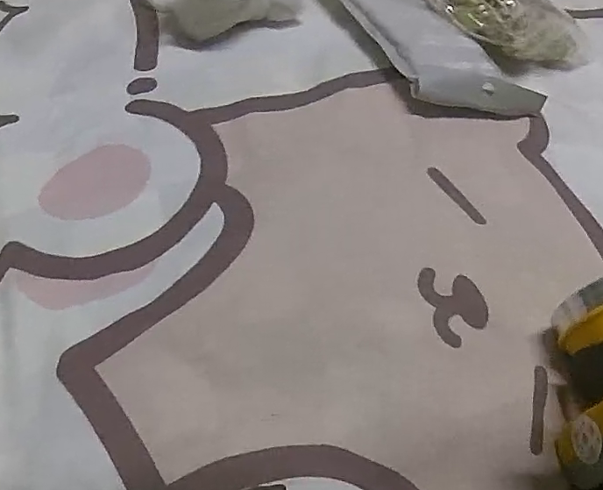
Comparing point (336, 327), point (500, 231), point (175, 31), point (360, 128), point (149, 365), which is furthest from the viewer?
point (175, 31)

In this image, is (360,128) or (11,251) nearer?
(11,251)

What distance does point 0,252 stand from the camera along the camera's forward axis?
0.797ft

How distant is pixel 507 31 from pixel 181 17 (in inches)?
6.90

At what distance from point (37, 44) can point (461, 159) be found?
0.23m

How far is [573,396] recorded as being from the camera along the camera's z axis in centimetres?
24.0

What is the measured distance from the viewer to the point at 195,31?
334 millimetres

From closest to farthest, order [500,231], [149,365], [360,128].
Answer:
[149,365], [500,231], [360,128]

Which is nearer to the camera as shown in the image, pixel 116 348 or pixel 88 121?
pixel 116 348

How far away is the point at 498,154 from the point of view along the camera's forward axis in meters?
0.32

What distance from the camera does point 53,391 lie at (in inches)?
8.16

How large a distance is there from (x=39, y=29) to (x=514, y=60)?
0.894 feet

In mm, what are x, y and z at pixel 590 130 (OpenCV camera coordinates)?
(165, -75, 352)

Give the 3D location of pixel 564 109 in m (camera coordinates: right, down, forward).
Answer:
(0.153, -0.087, 0.359)

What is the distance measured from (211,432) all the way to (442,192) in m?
0.15

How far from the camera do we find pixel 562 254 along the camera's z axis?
286mm

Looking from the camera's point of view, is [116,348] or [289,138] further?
[289,138]

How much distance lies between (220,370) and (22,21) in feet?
0.83

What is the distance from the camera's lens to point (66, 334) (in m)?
0.22

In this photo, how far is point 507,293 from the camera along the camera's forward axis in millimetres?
265

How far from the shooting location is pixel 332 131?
12.12 inches

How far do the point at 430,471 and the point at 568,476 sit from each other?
5.5cm

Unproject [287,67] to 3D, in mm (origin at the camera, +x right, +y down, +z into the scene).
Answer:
(-5, -94, 336)
